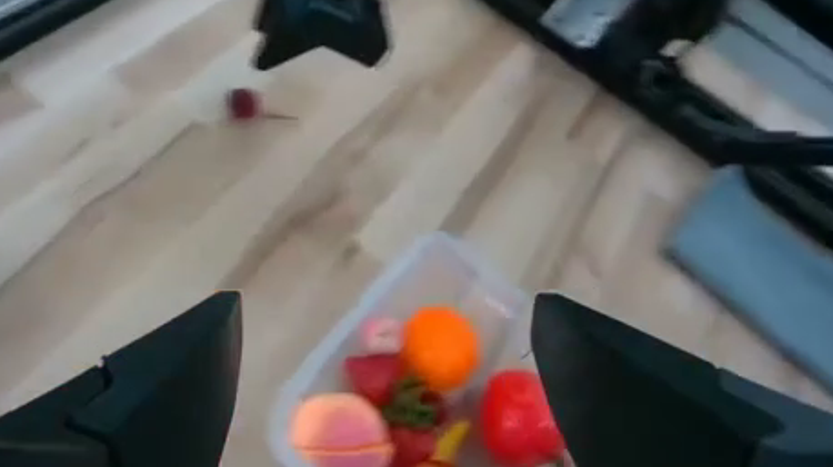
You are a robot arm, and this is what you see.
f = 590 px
Which of right or left would make the claim 'the orange ball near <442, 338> isn't on the gripper's ___' the truth, judging by the camera view?
Answer: left
Moving your eyes downward from the top of the picture, which do you hit first: the orange ball or the red round fruit near <522, 438>?
Answer: the orange ball
To nudge the orange ball with the gripper, which way should the gripper head, left or right, from the camera's view?
Answer: right
